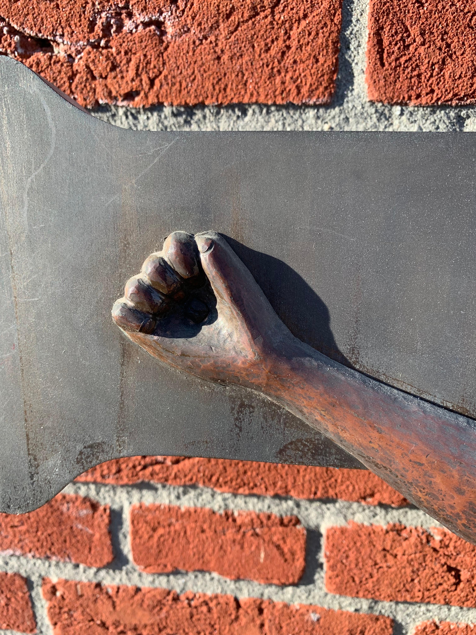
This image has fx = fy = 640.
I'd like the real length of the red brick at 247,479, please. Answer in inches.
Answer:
7.9
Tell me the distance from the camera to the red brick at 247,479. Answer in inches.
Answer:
15.6
